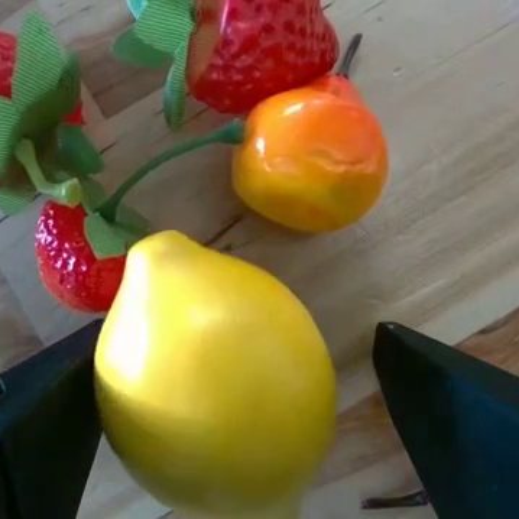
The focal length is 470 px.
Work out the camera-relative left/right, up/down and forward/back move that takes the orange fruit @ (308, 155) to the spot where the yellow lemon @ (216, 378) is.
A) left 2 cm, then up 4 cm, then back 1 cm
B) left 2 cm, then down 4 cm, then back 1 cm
B)
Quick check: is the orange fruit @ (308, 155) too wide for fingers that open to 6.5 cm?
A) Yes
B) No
B)
